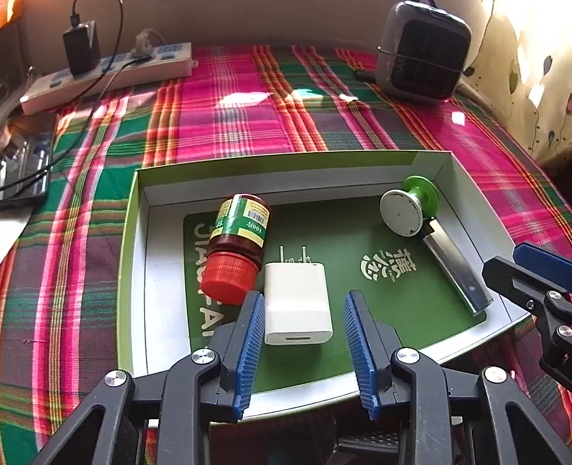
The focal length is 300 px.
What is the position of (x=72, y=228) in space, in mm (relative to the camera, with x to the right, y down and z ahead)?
(-157, -1, 177)

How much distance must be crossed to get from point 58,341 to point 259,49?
0.446 metres

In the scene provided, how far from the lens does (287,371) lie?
0.140m

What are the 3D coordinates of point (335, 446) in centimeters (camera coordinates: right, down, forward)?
(1.9, 8.9, 9.9)

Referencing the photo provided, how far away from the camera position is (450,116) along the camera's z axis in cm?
34.1

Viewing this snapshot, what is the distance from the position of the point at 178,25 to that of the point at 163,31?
0.028 m

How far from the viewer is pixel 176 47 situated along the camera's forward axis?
1.082 feet

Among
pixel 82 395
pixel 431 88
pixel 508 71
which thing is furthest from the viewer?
pixel 508 71

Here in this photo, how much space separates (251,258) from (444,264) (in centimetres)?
12.9

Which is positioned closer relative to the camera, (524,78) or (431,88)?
(431,88)

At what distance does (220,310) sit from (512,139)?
0.460 meters

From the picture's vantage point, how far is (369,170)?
0.211 m

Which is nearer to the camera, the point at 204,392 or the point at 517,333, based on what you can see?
the point at 204,392

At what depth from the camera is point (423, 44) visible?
10.81 inches

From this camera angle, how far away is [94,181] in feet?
0.661

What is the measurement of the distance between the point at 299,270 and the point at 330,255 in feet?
0.124

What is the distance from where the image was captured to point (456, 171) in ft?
0.692

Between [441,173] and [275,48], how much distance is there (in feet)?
1.107

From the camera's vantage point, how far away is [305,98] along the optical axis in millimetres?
302

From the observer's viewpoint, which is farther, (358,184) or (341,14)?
(341,14)

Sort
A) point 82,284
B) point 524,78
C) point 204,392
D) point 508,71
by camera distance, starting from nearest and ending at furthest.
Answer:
point 204,392
point 82,284
point 524,78
point 508,71

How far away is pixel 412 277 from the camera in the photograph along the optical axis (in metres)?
0.181

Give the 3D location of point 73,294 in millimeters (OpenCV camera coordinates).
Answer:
(-135, 40, 150)
